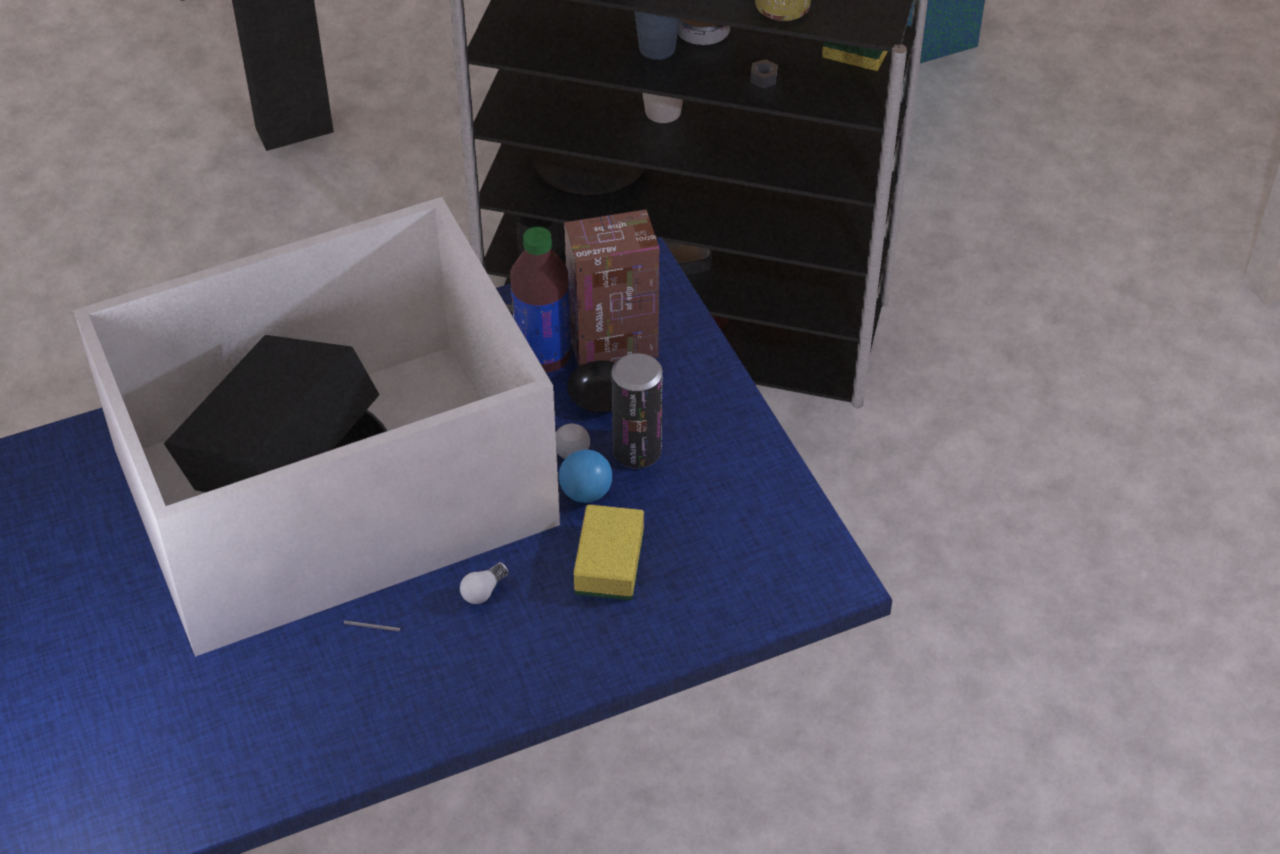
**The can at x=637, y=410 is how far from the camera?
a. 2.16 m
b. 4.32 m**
a.

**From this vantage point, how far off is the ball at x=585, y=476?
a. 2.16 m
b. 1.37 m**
a.

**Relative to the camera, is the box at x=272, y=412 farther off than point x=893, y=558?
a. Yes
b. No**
b.

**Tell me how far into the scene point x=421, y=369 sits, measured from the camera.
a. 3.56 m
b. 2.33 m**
b.

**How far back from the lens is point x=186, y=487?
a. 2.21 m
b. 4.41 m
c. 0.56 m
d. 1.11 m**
a.

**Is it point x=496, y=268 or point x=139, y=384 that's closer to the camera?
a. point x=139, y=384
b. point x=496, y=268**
a.

